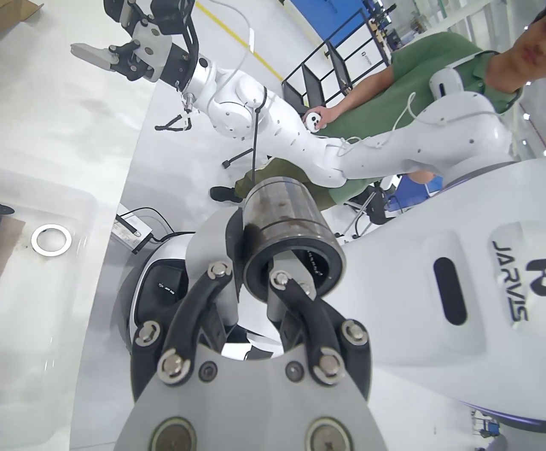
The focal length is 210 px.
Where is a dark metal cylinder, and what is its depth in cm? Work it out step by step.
Position in the image: (283, 218)
Edge pixels: (244, 239), (335, 238)
Apparent size = √((335 - 244)² + (239 - 238)²) = 91 px
Physical size ≈ 5.0 cm
Depth = focal length × physical size / apparent size = 210 × 5.0 / 91 = 11.5 cm
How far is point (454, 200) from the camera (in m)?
0.240
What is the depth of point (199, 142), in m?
1.470
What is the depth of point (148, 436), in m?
0.046
